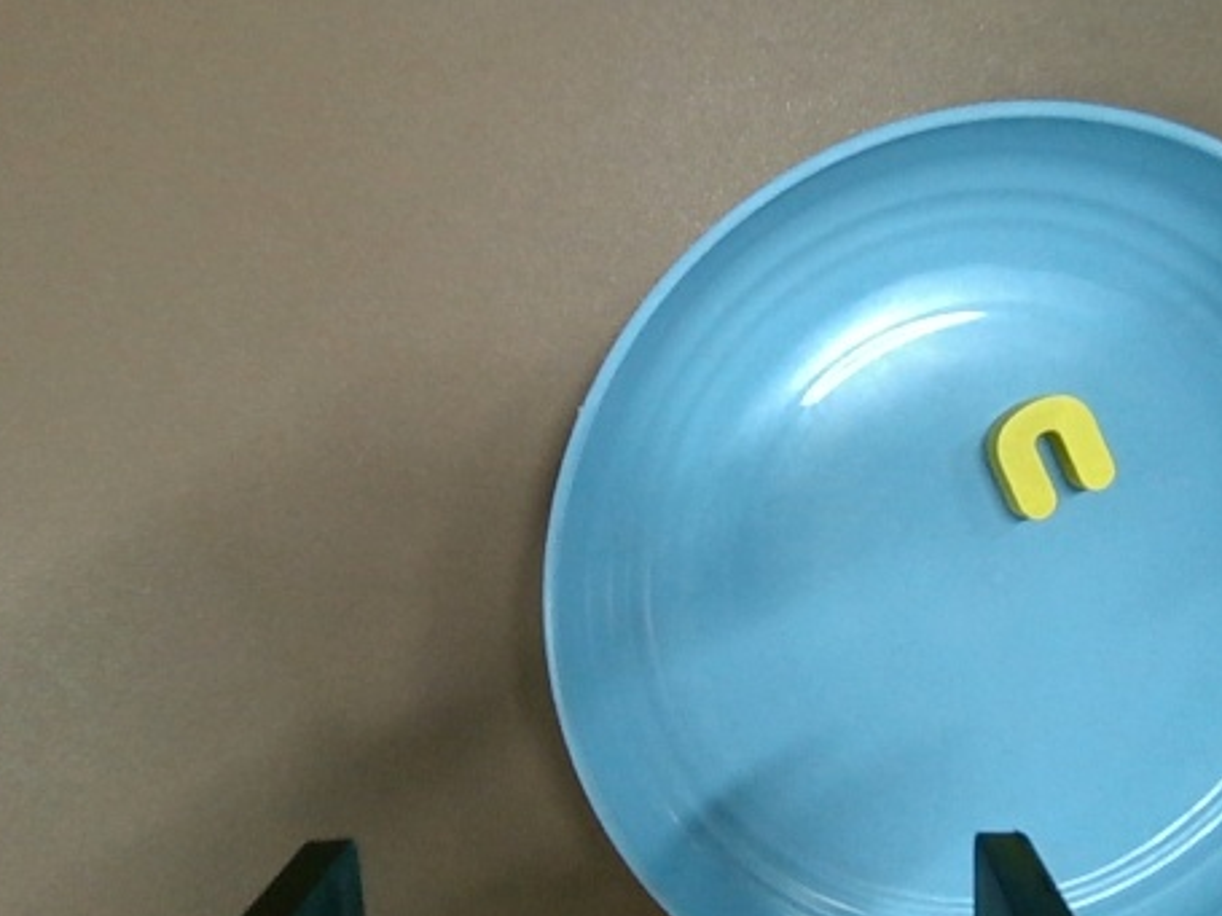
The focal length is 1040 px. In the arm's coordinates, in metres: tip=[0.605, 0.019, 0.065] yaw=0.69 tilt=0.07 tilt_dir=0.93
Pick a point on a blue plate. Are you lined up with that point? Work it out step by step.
Blue plate: pixel (831, 667)
Where the gripper would land: (666, 728)
Offset right in the picture ≈ 0.037 m
Offset up in the picture ≈ 0.010 m
Picture right, in the arm's axes = (cos(yaw), sin(yaw)) = (cos(0.69), sin(0.69)) = (0.771, 0.637)
Picture up, in the arm's axes = (-sin(yaw), cos(yaw)) = (-0.637, 0.771)
Move = offset right * picture right + offset up * picture up = 0.037 * (0.771, 0.637) + 0.010 * (-0.637, 0.771) = (0.022, 0.031) m
Target = tip + move = (0.605, 0.019) + (0.022, 0.031) = (0.627, 0.050) m
Distance to move = sqrt(0.022^2 + 0.031^2) = 0.038 m
Lined up (within 0.02 m)? 0.038 >= 0.02, so no
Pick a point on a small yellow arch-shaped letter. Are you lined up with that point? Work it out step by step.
Small yellow arch-shaped letter: pixel (1059, 420)
Where the gripper would land: (666, 728)
Offset right in the picture ≈ 0.084 m
Offset up in the picture ≈ 0.064 m
Picture right, in the arm's axes = (cos(yaw), sin(yaw)) = (cos(0.69), sin(0.69)) = (0.771, 0.637)
Picture up, in the arm's axes = (-sin(yaw), cos(yaw)) = (-0.637, 0.771)
Move = offset right * picture right + offset up * picture up = 0.084 * (0.771, 0.637) + 0.064 * (-0.637, 0.771) = (0.024, 0.103) m
Target = tip + move = (0.605, 0.019) + (0.024, 0.103) = (0.629, 0.122) m
Distance to move = sqrt(0.024^2 + 0.103^2) = 0.106 m
Lined up (within 0.02 m)? 0.106 >= 0.02, so no
